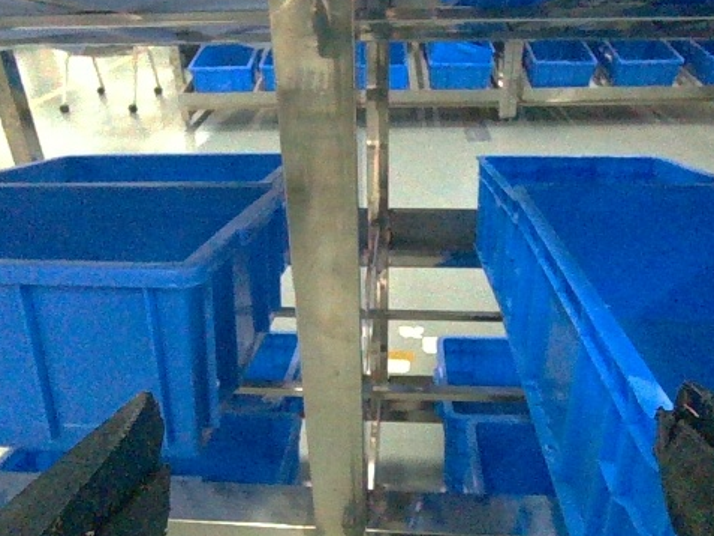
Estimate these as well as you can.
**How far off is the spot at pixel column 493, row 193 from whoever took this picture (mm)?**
836 mm

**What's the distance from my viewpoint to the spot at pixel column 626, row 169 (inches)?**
42.3 in

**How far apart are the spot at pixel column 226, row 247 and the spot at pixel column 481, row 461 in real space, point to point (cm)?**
55.7 cm

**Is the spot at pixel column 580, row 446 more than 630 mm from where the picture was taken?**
no

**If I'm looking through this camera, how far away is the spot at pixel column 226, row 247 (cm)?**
50.3 cm

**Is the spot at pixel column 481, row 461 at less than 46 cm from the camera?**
no

